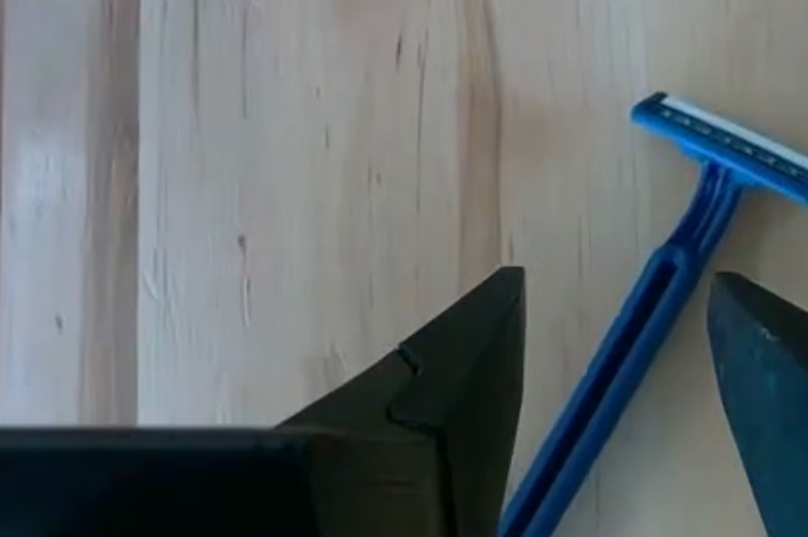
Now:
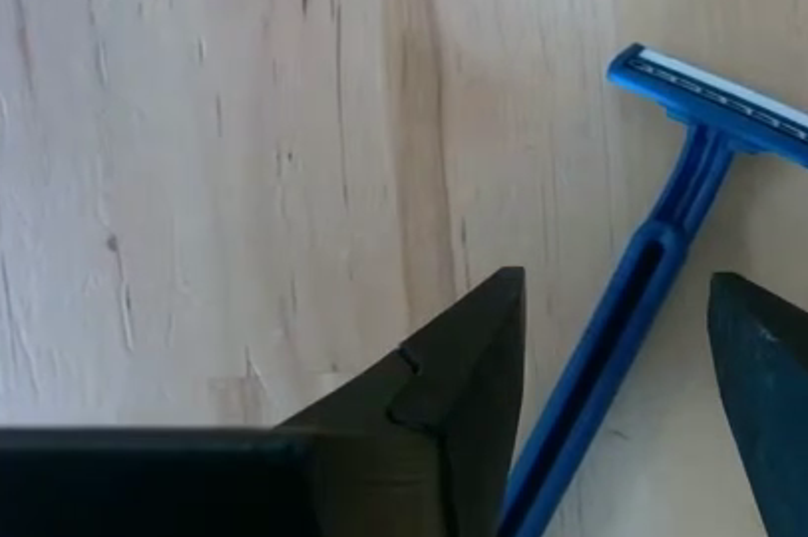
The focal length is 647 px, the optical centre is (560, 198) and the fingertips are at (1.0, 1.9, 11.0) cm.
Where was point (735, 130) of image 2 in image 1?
[739, 167]
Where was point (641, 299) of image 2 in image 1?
[654, 311]
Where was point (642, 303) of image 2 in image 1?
[656, 315]
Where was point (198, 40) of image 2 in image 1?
[316, 84]
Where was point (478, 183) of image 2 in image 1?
[525, 207]
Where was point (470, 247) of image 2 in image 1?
[516, 261]
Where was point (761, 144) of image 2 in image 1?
[760, 180]
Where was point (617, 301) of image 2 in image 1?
[633, 312]
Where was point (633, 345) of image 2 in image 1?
[647, 352]
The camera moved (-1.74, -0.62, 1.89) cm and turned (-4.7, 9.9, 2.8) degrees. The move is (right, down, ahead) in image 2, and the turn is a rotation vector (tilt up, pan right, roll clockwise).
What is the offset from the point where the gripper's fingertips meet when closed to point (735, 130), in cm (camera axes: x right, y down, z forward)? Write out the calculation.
In image 1: (739, 167)
Lens distortion: small
With the camera's turn undone = (739, 167) rotated by (4.7, -9.9, -2.8) degrees = (621, 109)
Shift in x = 621 − 735 = -114 px
Pixels from centre = 621 − 560 = 61 px
Depth = (focal length × move right − pixels from centre × move ahead) / shift = (647 × (-1.74) − 61 × 1.89) / (-114) = (-1125.78 − 115.29) / (-114) = -1241.07 / (-114) = 10.9 cm
Right of the camera = (x − centre x) × depth / focal length = (735 − 560) × 10.9 / 647 = 2.9 cm
Down from the camera = (y − centre y) × depth / focal length = (130 − 198) × 10.9 / 647 = -1.1 cm
Offset = (right, down, depth) − fingertips = (2.9, -1.1, 10.9) − (1.0, 1.9, 11.0) = (1.9, -3.0, -0.1) cm
Between the fingers? no
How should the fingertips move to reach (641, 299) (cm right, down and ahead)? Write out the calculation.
In image 1: (654, 311)
Lens distortion: small
With the camera's turn undone = (654, 311) rotated by (4.7, -9.9, -2.8) degrees = (545, 254)
Shift in x = 545 − 641 = -96 px
Pixels from centre = 545 − 560 = -15 px
Depth = (focal length × move right − pixels from centre × move ahead) / shift = (647 × (-1.74) − (-15) × 1.89) / (-96) = (-1125.78 − (-28.35)) / (-96) = -1097.43 / (-96) = 11.4 cm
Right of the camera = (x − centre x) × depth / focal length = (641 − 560) × 11.4 / 647 = 1.4 cm
Down from the camera = (y − centre y) × depth / focal length = (299 − 198) × 11.4 / 647 = 1.8 cm
Offset = (right, down, depth) − fingertips = (1.4, 1.8, 11.4) − (1.0, 1.9, 11.0) = (0.4, -0.1, 0.4) cm
Between the fingers? maybe
